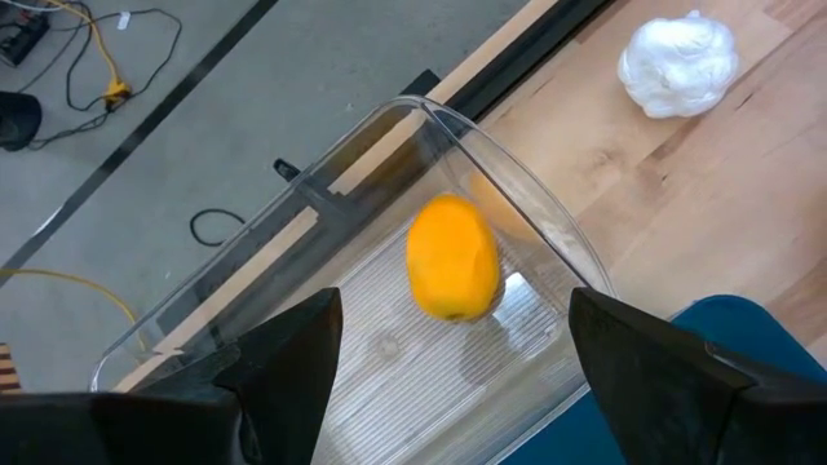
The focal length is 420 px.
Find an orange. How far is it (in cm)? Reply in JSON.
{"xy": [452, 260], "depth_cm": 22.8}
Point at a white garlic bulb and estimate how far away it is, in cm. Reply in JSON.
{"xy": [679, 57], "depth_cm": 22.5}
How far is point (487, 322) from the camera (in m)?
0.271
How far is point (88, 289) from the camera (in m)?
1.538
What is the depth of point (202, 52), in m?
1.602
